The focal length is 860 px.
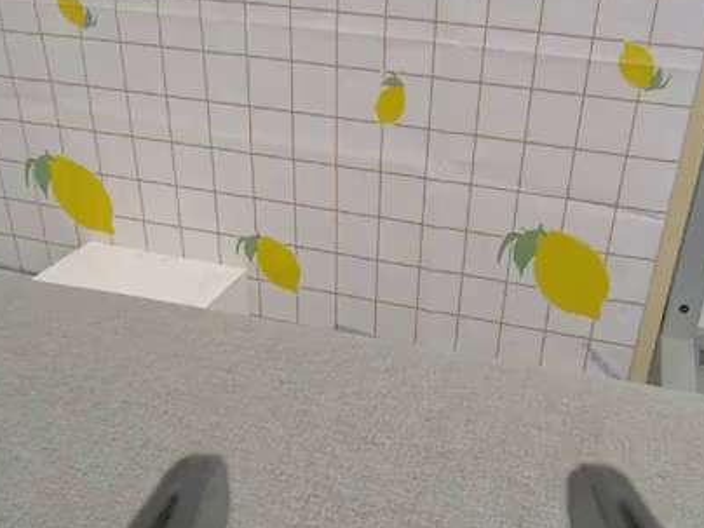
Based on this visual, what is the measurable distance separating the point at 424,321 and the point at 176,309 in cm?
54.5

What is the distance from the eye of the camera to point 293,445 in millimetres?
359

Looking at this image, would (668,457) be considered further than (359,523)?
Yes

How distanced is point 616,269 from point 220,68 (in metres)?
0.469

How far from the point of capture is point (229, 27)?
0.938 meters

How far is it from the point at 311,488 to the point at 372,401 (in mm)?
75

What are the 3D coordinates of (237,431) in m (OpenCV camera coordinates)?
(-0.049, 0.072, 0.367)

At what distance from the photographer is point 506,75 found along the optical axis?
2.841ft

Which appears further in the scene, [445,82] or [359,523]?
[445,82]

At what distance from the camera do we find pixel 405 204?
95.0cm

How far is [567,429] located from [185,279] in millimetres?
701

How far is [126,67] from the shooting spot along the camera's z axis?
0.994m

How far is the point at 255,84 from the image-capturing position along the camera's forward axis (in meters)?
0.952

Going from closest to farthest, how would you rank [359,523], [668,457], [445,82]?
[359,523], [668,457], [445,82]

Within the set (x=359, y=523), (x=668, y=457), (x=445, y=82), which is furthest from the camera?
(x=445, y=82)

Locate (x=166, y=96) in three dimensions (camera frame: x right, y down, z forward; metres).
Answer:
(-0.204, -0.182, 0.994)

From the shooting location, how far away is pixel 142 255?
3.560ft

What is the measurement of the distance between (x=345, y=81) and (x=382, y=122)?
56 millimetres

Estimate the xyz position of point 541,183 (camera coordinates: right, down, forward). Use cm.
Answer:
(19.3, -8.0, 89.5)

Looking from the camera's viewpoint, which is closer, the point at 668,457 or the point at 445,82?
the point at 668,457

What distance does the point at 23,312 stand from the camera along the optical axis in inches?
18.35

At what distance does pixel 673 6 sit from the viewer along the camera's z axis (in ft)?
2.612

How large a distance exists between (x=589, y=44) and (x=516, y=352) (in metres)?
0.329
